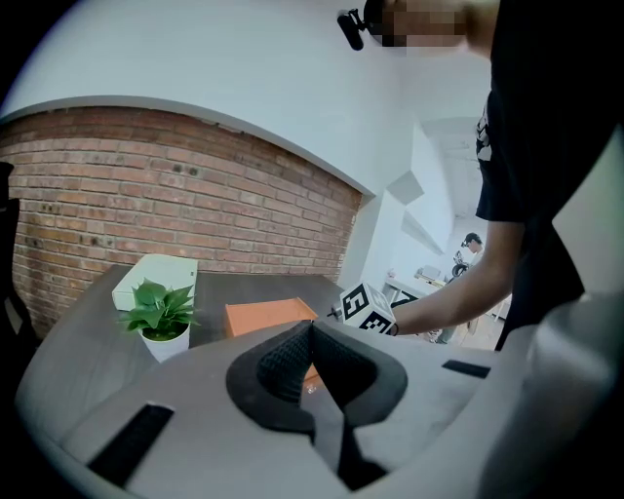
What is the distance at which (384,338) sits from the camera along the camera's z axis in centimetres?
6.9

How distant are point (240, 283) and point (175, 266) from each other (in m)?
0.29

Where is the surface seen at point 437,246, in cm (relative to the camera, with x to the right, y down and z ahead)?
(290.9, -7.0, 283.3)

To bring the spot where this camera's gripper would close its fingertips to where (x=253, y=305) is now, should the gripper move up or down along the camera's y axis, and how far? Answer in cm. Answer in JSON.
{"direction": "down", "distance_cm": 11.5}

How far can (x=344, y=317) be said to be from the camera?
231mm

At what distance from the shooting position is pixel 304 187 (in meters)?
0.82

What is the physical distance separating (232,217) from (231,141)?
0.36 meters

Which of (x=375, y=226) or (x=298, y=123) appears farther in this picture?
(x=375, y=226)

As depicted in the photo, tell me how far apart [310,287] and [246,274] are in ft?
1.20

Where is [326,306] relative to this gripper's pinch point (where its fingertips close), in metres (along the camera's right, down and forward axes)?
(0.056, 0.218, 0.555)

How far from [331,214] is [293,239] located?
0.33 metres

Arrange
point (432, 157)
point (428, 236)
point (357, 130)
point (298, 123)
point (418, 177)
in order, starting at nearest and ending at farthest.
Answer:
point (298, 123)
point (357, 130)
point (418, 177)
point (432, 157)
point (428, 236)

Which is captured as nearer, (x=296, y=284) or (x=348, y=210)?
(x=296, y=284)

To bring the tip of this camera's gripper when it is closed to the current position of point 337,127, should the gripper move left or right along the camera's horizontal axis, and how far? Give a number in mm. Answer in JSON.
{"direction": "right", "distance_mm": 132}

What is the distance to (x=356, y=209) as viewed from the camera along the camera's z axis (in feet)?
3.73

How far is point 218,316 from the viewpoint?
0.40 metres

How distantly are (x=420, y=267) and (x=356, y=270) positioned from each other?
2.69 m

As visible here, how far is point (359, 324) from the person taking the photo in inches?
7.93

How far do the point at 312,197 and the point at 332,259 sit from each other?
505 millimetres

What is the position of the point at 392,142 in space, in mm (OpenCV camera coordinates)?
(597, -796, 879)

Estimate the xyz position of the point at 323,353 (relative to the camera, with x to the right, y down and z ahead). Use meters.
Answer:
(0.007, 0.068, 0.083)

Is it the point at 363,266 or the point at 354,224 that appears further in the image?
the point at 354,224

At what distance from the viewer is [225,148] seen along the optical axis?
53.4 cm

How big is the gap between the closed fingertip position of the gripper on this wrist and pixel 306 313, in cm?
37.1

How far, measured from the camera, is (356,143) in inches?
30.34

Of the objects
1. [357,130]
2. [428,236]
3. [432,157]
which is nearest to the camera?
[357,130]

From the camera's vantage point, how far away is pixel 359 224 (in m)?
1.12
